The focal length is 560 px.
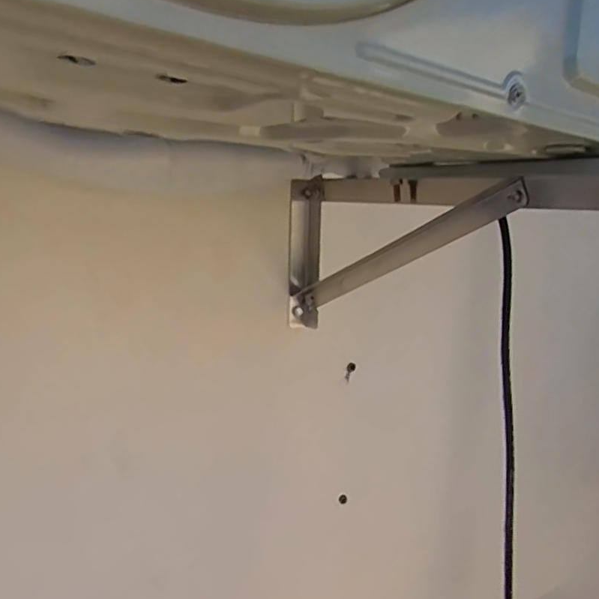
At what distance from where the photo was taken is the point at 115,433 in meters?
0.76

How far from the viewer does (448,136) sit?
1.188ft

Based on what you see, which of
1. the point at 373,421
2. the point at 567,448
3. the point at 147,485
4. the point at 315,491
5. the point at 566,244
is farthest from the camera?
the point at 567,448

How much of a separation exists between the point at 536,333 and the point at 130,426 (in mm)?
1261

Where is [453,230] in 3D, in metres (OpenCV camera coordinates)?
(0.153, -0.069, 0.546)

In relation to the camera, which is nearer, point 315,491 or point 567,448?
point 315,491

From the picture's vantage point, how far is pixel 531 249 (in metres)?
1.39

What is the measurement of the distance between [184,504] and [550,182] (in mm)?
689

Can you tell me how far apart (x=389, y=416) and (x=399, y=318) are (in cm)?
21.4

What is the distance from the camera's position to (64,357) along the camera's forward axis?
0.68m

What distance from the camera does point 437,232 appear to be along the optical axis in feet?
1.86

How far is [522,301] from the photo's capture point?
1552 mm

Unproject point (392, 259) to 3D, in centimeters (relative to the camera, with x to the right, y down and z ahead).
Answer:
(10.5, -4.5, 62.0)

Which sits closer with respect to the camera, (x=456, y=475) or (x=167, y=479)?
(x=167, y=479)

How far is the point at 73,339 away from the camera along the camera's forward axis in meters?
0.68

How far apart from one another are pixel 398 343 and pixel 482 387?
0.18 metres

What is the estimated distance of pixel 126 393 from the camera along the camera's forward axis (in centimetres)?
73.9

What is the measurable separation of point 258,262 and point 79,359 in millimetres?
246

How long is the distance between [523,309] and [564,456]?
23.18 inches

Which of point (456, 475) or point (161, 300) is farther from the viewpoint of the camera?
point (456, 475)

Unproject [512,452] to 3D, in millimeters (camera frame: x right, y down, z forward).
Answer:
(249, 179, 627)

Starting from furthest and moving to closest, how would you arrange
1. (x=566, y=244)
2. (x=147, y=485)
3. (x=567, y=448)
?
1. (x=567, y=448)
2. (x=566, y=244)
3. (x=147, y=485)

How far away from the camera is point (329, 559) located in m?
1.02
